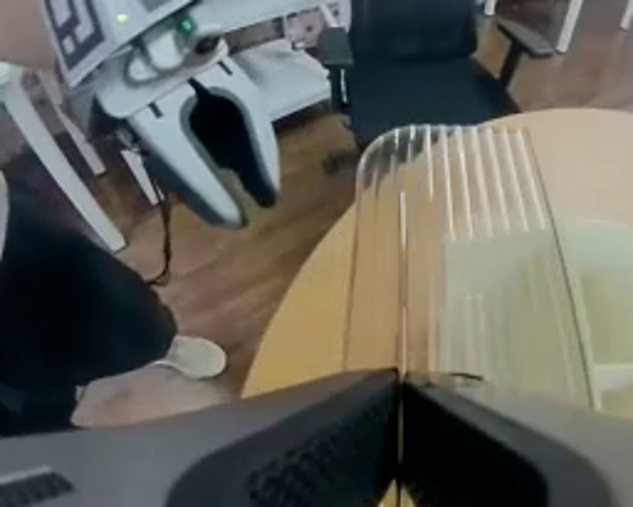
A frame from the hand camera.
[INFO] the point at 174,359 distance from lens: 1.0 m
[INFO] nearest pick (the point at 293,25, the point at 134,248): the point at 134,248
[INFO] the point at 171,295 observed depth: 1.2 m
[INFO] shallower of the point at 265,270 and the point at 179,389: the point at 179,389
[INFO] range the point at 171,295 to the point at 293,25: 1.3 m
